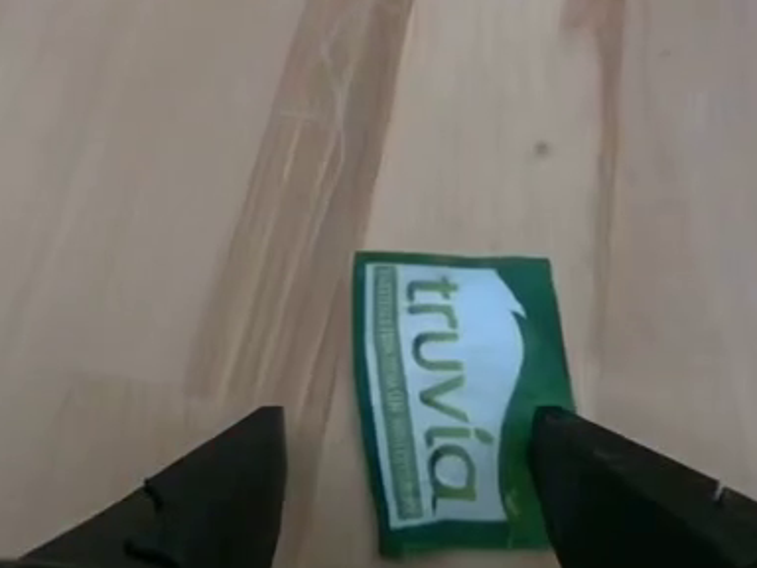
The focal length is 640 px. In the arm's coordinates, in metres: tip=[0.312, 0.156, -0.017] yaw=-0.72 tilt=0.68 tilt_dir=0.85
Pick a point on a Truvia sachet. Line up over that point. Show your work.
Truvia sachet: at (462, 407)
Spot straight below the gripper: (405, 429)
Gap right in the image ~ 0.009 m
Gap up in the image ~ 0.002 m
Image right, in the arm's axes = (cos(yaw), sin(yaw)) = (cos(-0.72), sin(-0.72)) = (0.752, -0.659)
Image up, in the arm's axes = (-sin(yaw), cos(yaw)) = (0.659, 0.752)
Move = gap right * image right + gap up * image up = 0.009 * (0.752, -0.659) + 0.002 * (0.659, 0.752) = (0.008, -0.004) m
Target = tip + move = (0.312, 0.156) + (0.008, -0.004) = (0.320, 0.152) m
Distance to move = sqrt(0.008**2 + (-0.004)**2) = 0.009 m
Lined up before moving (within 0.02 m)? 0.009 < 0.02, so yes
